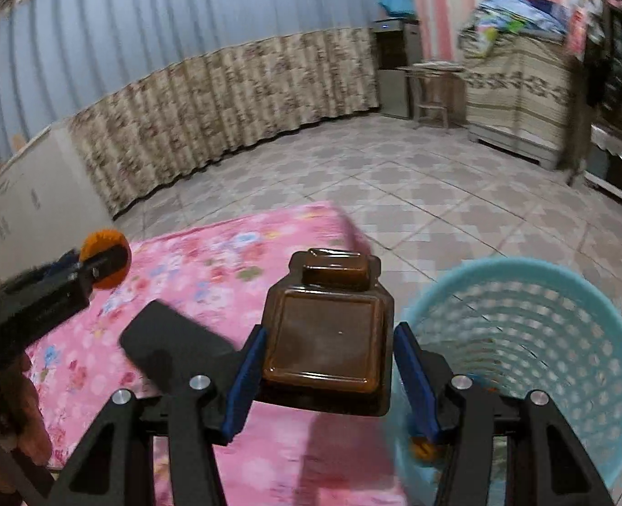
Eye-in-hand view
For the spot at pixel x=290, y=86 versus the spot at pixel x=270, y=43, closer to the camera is the spot at pixel x=270, y=43.
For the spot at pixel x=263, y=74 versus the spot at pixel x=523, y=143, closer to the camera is the spot at pixel x=523, y=143.
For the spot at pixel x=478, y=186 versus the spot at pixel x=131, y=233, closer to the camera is the spot at pixel x=478, y=186.
